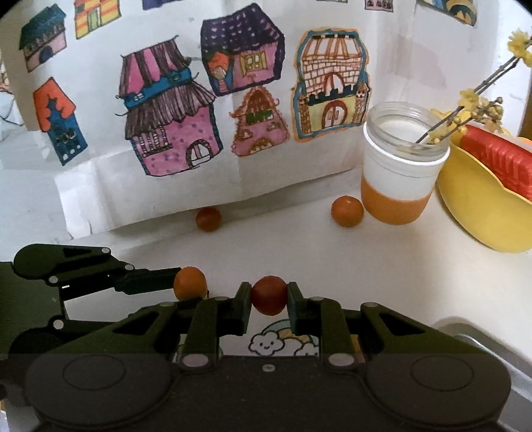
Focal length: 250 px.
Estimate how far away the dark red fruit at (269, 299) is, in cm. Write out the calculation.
Physical size: about 2.2 cm
Opposite edges: (269, 275), (269, 315)
Size in the image = 315 - 275 = 40 px
Depth = focal length * physical size / size in the image = 250 * 2.2 / 40 = 13.8 cm
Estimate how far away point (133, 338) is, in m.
0.061
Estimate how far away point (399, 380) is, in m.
0.043
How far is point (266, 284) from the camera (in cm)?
13.5
